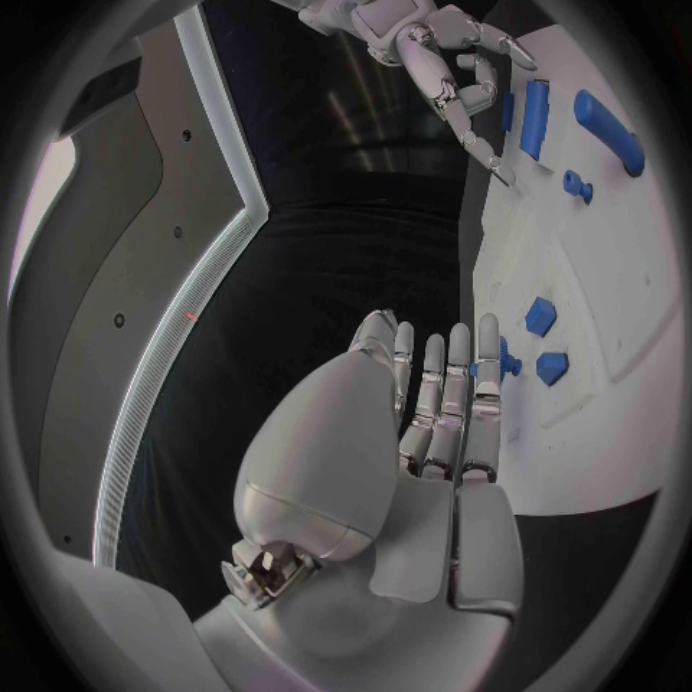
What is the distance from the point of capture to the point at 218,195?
3.718 feet

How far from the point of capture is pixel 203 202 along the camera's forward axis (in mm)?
1047

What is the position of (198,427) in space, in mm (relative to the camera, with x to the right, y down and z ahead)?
(-838, 355, 891)

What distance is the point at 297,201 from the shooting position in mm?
1442

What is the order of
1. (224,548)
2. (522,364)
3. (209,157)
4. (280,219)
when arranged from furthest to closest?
(280,219), (209,157), (224,548), (522,364)

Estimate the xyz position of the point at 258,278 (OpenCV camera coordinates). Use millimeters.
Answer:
(-597, -378, 1224)

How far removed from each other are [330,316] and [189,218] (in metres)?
1.18

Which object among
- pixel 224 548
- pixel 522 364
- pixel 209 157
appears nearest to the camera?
pixel 522 364

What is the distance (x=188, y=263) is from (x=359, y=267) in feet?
4.01

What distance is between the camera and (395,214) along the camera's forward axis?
41.64 inches

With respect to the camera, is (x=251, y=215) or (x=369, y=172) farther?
(x=251, y=215)

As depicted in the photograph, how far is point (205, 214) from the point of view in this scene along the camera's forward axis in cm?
109.2

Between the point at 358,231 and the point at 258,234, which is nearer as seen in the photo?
the point at 358,231

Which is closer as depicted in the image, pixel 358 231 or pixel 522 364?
pixel 522 364

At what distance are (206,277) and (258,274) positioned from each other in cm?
46.5

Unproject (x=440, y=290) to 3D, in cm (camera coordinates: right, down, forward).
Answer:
(40.1, -20.1, 77.9)

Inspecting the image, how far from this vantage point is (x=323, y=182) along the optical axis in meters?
1.20

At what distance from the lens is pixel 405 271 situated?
0.87m

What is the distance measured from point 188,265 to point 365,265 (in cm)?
125.4

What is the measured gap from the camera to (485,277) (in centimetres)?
24.5

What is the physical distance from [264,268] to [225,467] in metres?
1.02

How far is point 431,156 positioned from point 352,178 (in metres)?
0.52

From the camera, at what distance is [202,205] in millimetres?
1046
